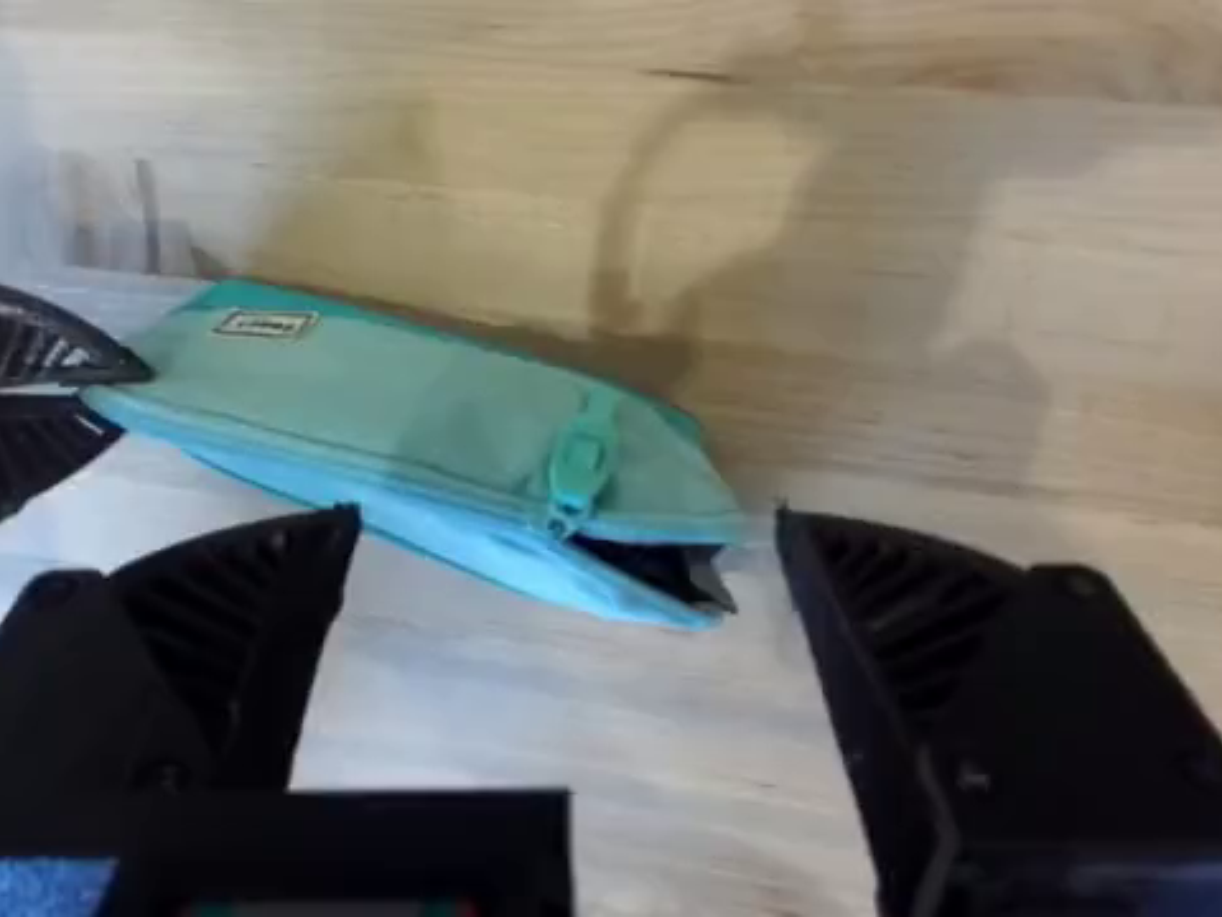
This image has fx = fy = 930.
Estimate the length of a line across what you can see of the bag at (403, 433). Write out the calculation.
Real size ≈ 21.7 cm
Endpoints: (128, 342), (732, 543)
Size in the image = sqrt((732 - 128)^2 + (543 - 342)^2) = 637 px
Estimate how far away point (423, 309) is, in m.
0.366
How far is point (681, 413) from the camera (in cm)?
34.6
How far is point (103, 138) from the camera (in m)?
0.376
